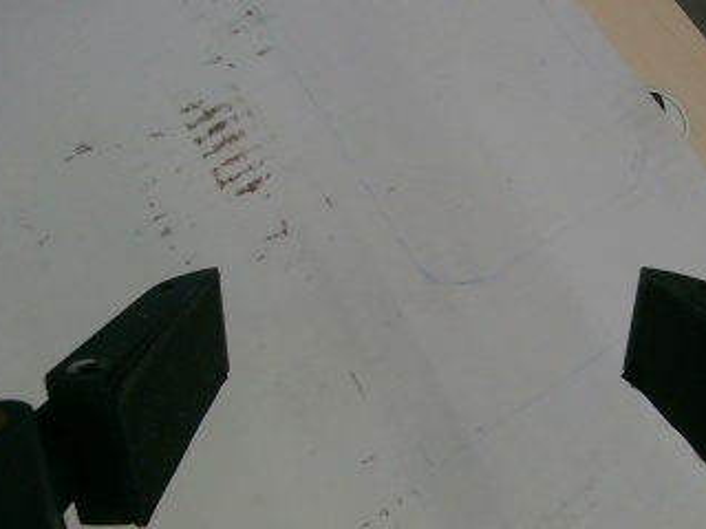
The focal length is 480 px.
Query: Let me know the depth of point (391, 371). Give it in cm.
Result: Close to 26.5 cm.
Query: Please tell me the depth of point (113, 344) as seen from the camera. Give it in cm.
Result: Roughly 7.1 cm.
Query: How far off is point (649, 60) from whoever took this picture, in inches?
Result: Looks like 13.0 in.
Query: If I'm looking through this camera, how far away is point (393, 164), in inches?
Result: 11.6 in or so.
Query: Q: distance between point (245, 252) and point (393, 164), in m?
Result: Roughly 0.104 m.
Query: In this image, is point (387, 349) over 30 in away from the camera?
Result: no
